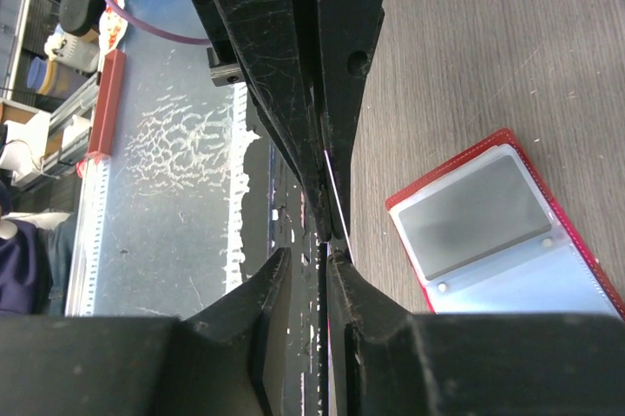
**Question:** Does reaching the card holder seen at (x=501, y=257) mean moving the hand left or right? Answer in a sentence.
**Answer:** To bring the tool in line with the card holder seen at (x=501, y=257), nudge it right.

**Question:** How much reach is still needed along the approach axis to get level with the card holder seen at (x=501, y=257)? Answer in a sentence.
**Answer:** In the pointing direction, the distance still to close between the jaws and the card holder seen at (x=501, y=257) is 0.047 m.

